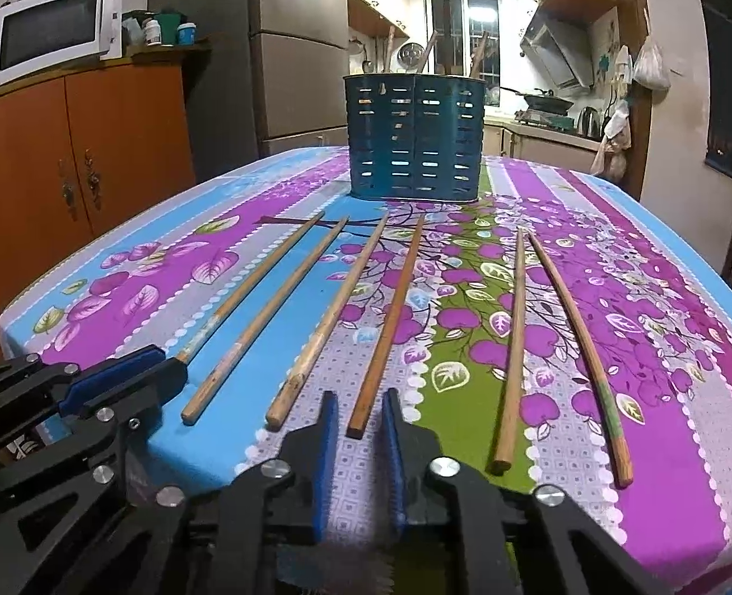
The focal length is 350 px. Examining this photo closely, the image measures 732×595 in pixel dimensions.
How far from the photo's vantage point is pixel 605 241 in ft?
0.934

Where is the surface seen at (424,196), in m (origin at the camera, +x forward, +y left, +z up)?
(0.361, -0.064, 0.111)

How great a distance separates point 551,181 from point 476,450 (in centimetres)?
55.5

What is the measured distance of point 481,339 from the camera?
0.166m

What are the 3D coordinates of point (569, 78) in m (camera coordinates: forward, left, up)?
(1.750, -1.432, 1.581)

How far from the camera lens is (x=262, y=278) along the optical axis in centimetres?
22.5

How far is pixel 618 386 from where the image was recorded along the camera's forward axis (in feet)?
0.428

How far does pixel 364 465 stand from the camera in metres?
0.109

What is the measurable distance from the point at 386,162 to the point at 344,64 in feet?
3.840

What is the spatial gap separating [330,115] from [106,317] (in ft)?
3.995

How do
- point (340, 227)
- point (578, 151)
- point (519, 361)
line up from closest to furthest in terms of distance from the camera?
1. point (519, 361)
2. point (340, 227)
3. point (578, 151)

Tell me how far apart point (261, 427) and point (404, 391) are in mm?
60

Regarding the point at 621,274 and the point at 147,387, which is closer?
the point at 147,387

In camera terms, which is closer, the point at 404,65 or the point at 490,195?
the point at 490,195

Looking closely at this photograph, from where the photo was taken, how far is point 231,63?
2.703ft

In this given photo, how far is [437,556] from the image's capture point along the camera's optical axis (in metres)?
0.079

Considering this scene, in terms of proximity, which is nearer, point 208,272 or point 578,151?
point 208,272

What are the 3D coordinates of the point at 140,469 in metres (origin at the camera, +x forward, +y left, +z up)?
(0.113, 0.100, -0.074)

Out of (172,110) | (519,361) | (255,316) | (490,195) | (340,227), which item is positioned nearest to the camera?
(519,361)

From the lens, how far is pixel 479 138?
329 millimetres

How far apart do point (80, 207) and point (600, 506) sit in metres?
0.999

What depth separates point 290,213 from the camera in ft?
1.126

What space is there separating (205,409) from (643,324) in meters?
0.255
